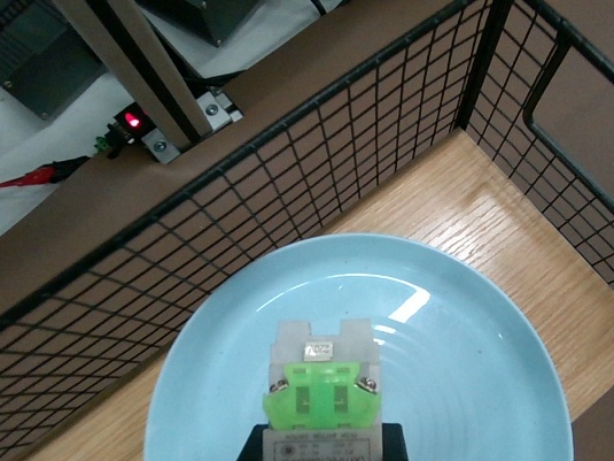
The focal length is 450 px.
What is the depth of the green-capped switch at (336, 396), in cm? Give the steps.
Real size ≈ 3.7 cm
Edges: (264, 396), (379, 396)
Size in pixels = 379 - 264 = 115 px
Distance from the camera = focal length * real size / size in pixels = 450 * 3.7 / 115 = 14.5 cm
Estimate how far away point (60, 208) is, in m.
0.407
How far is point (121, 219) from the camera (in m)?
0.405
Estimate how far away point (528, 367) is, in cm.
20.7
